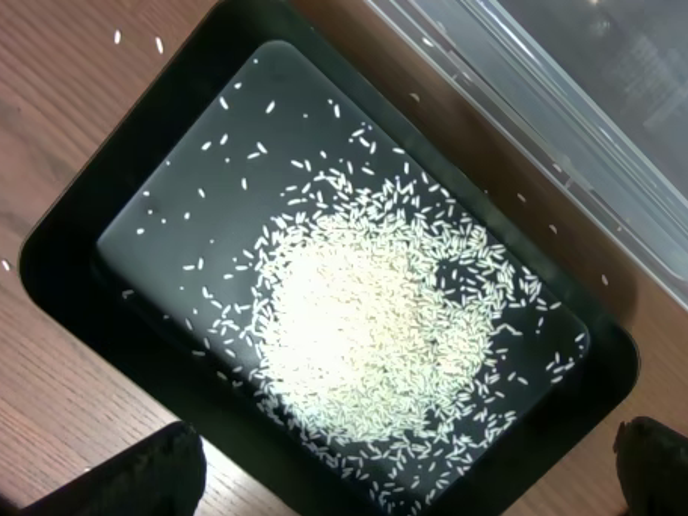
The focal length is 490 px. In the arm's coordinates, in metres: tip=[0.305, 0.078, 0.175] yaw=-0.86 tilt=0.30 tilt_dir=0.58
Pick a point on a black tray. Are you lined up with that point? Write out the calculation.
Black tray: pixel (64, 258)
Spot straight below the gripper: (390, 282)
Gap right in the picture ≈ -0.170 m
Gap up in the picture ≈ 0.013 m
Picture right, in the arm's axes = (cos(yaw), sin(yaw)) = (cos(-0.86), sin(-0.86)) = (0.652, -0.758)
Picture up, in the arm's axes = (-sin(yaw), cos(yaw)) = (0.758, 0.652)
Move = gap right × picture right + gap up × picture up = -0.170 × (0.652, -0.758) + 0.013 × (0.758, 0.652) = (-0.101, 0.137) m
New position = tip + move = (0.305, 0.078) + (-0.101, 0.137) = (0.204, 0.215) m
Distance to move = √((-0.101)² + 0.137²) = 0.170 m
Lined up (within 0.02 m)? 0.170 ≥ 0.02, so no
